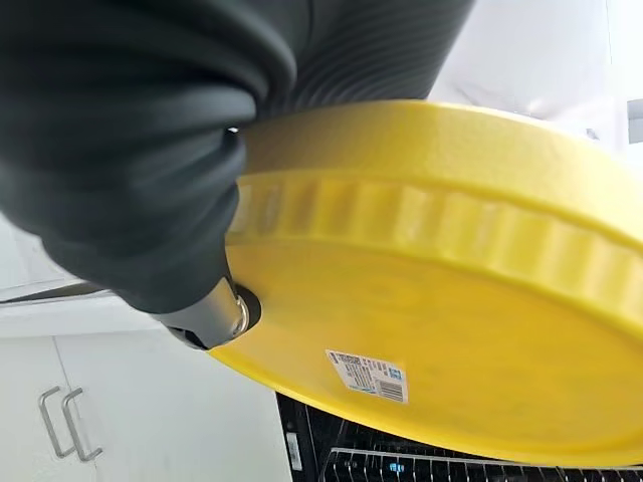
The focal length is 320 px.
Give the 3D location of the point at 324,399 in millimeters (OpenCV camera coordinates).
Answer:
(13, 98, 217)

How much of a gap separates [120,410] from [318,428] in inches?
13.32

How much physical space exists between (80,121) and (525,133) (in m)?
0.078

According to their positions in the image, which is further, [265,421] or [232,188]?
[265,421]

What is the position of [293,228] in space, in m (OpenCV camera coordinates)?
(-0.003, -0.006, 0.071)

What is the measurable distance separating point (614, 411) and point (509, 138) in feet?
0.371

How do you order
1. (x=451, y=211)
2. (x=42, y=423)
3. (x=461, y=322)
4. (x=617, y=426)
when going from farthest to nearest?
(x=42, y=423)
(x=617, y=426)
(x=461, y=322)
(x=451, y=211)

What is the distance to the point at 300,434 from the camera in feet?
1.442

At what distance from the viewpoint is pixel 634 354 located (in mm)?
76

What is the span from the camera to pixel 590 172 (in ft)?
0.197

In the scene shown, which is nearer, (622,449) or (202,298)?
(202,298)

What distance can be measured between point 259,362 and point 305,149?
157 millimetres

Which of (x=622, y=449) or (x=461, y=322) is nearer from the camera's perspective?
(x=461, y=322)

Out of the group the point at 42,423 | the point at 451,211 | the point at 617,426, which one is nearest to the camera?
the point at 451,211

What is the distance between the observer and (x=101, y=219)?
52mm

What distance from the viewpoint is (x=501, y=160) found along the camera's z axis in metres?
0.061

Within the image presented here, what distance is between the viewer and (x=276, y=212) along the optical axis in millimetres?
74

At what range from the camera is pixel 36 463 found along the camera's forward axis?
62.1cm

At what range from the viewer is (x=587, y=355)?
0.083 meters

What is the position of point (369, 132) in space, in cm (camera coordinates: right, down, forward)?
(1.4, -2.7, 6.9)

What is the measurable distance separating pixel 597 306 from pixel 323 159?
0.060 metres

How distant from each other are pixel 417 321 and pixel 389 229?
0.148 feet

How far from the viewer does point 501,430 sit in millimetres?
168
